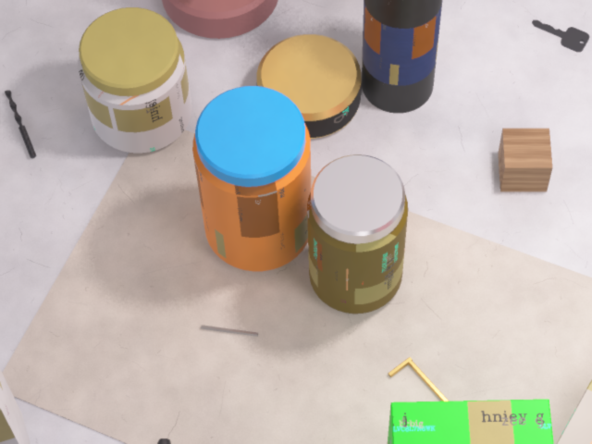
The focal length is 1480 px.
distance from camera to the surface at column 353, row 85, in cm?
118.7 centimeters
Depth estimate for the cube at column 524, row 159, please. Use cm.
114.7 centimeters
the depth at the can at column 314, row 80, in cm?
119.0 centimeters
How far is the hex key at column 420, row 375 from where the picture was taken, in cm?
109.5 centimeters
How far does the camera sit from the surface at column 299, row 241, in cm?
112.8 centimeters
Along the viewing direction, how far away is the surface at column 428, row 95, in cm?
121.6 centimeters
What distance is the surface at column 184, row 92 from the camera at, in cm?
116.9 centimeters
